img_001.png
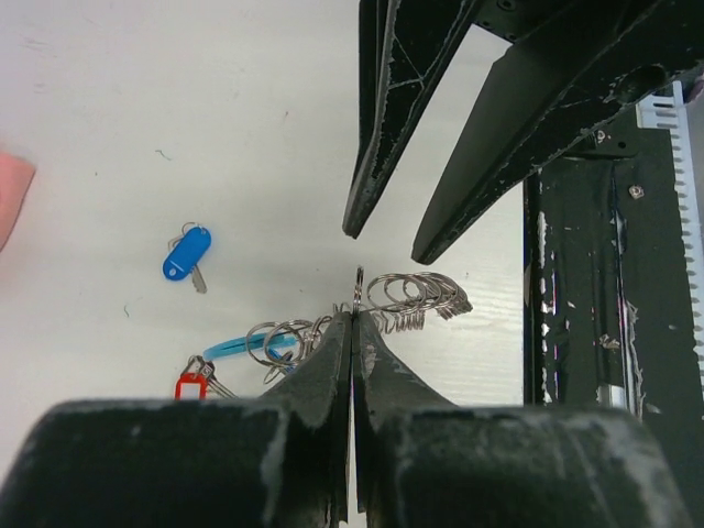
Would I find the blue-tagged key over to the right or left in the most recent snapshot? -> left
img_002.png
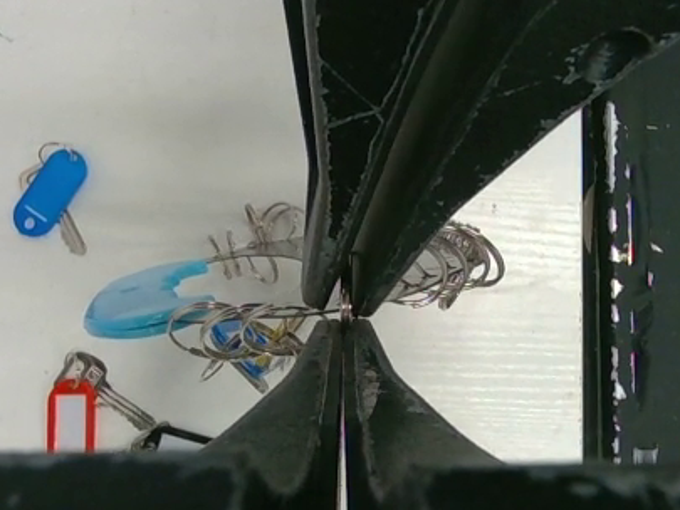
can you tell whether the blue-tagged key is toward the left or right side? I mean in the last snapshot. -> left
